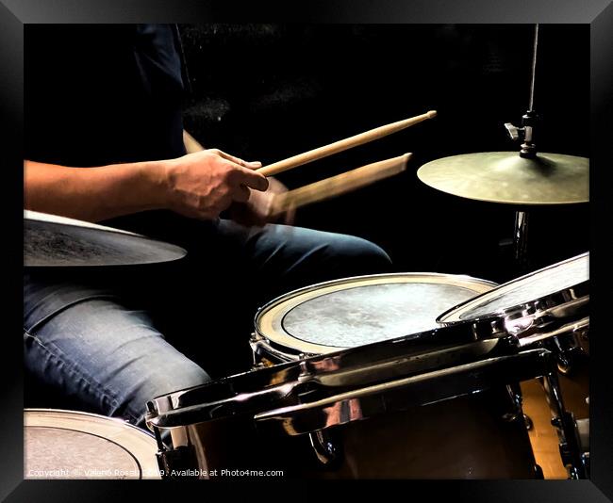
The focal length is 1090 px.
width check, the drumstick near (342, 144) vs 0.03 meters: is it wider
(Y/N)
N
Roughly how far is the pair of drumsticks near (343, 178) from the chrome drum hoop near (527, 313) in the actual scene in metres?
Between the pair of drumsticks near (343, 178) and the chrome drum hoop near (527, 313), the distance is 0.43 meters.
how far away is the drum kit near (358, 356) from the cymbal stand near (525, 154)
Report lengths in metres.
The direct distance between the cymbal stand near (525, 154) and the drum kit near (358, 356) works out to 0.49 meters.
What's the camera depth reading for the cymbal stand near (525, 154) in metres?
From the lens, the cymbal stand near (525, 154) is about 1.57 meters away.
